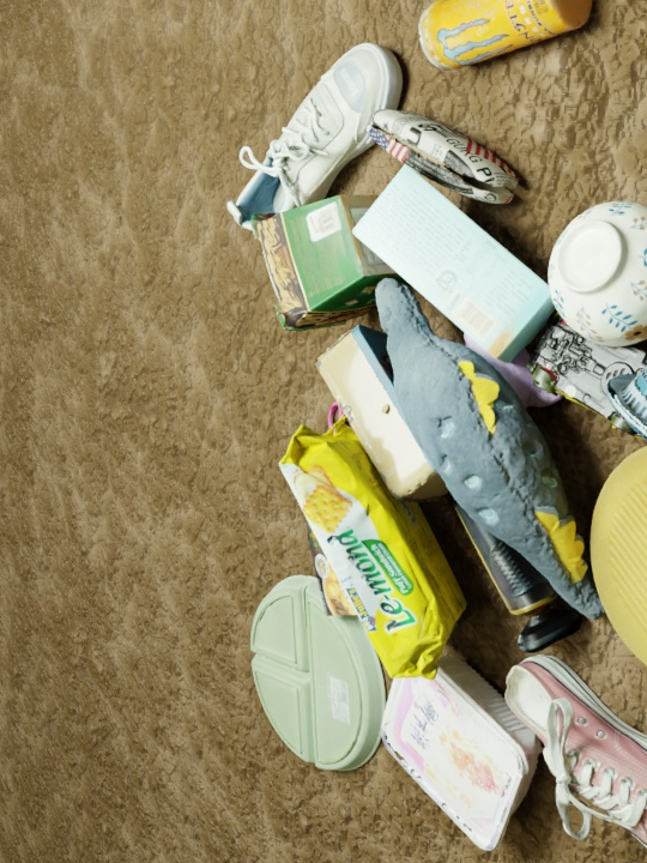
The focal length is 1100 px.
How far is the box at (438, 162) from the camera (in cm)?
96.1
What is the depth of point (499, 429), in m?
0.88
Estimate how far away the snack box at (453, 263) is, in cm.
92.7
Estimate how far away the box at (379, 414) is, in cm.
102.7
